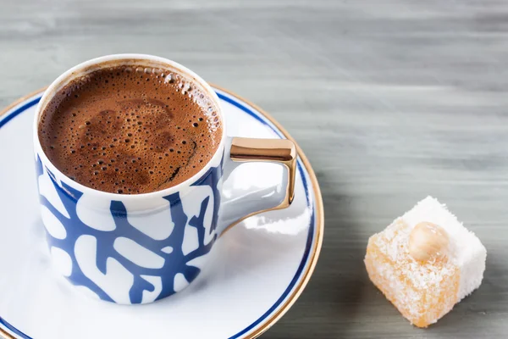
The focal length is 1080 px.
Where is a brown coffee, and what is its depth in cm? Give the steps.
Pixel: (131, 130)
Edge pixels: (38, 131), (221, 126)
Span in the image = sqrt((221 - 38)^2 + (131 - 126)^2) = 183 px
Physical span ≈ 5.8 cm
Depth = focal length * physical span / span in the image = 1080 * 5.8 / 183 = 34.2 cm
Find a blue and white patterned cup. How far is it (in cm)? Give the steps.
Pixel: (153, 219)
Edge pixels: (49, 245), (295, 158)
Span in the image = sqrt((295 - 49)^2 + (245 - 158)^2) = 261 px
Physical span ≈ 8.0 cm
Depth = focal length * physical span / span in the image = 1080 * 8.0 / 261 = 33.1 cm
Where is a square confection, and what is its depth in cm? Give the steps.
Pixel: (426, 263)
Edge pixels: (399, 310), (451, 213)
Span in the image = sqrt((451 - 399)^2 + (310 - 213)^2) = 110 px
Physical span ≈ 3.8 cm
Depth = focal length * physical span / span in the image = 1080 * 3.8 / 110 = 37.3 cm
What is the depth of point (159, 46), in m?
0.47
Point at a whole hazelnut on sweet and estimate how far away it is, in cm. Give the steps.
Pixel: (427, 241)
Edge pixels: (408, 245), (449, 239)
Span in the image = sqrt((449 - 408)^2 + (245 - 239)^2) = 41 px
Physical span ≈ 1.4 cm
Depth = focal length * physical span / span in the image = 1080 * 1.4 / 41 = 36.9 cm
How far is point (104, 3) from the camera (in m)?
0.48
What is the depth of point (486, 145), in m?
0.44
